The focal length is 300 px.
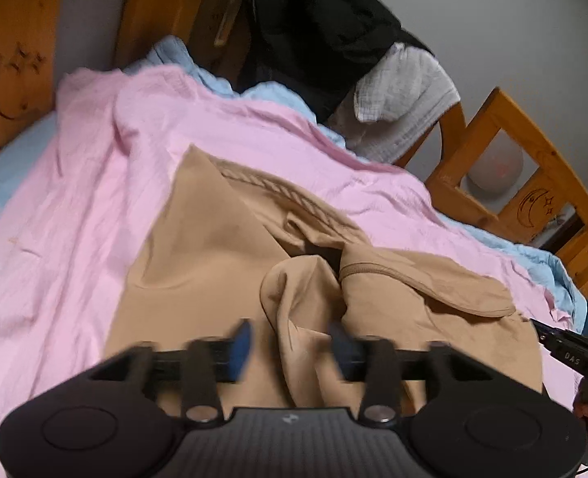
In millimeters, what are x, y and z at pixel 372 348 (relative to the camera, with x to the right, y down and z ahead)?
(27, 37, 97)

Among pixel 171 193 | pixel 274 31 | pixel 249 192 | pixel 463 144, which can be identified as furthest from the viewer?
pixel 274 31

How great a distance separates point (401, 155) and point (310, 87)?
0.40m

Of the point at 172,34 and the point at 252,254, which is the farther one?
the point at 172,34

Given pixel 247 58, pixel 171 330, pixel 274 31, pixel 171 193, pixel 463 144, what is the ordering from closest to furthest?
pixel 171 330, pixel 171 193, pixel 463 144, pixel 274 31, pixel 247 58

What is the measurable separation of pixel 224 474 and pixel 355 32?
28.00 inches

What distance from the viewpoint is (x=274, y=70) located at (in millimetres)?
631

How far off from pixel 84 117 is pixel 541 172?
0.71m

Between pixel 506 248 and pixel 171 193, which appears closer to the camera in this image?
pixel 171 193

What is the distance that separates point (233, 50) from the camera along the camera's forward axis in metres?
0.70

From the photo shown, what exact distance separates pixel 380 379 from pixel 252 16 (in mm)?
781

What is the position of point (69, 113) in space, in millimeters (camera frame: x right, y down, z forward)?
(-220, -125, 218)

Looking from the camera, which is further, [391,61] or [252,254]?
[391,61]

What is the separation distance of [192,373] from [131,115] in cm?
25.3

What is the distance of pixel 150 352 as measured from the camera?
0.281ft

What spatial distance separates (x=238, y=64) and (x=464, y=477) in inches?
34.70

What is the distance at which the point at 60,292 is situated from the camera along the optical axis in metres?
0.14

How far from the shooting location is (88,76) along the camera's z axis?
24.9cm

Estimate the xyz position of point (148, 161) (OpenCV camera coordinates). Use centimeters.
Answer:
(-11.1, -6.0, 20.9)

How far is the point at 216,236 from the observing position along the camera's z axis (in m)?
0.18

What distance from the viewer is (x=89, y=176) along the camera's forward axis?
190 millimetres

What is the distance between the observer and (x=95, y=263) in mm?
161

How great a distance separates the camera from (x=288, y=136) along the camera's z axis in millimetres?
342
